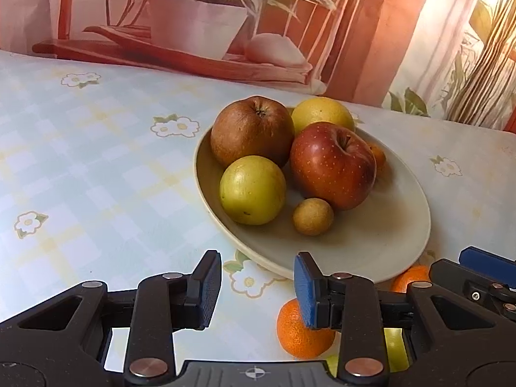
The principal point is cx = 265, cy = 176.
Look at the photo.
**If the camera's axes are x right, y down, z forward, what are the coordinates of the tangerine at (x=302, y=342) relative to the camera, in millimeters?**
25, 90, 179

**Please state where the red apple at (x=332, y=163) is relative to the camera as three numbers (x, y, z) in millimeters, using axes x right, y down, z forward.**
53, -7, 248

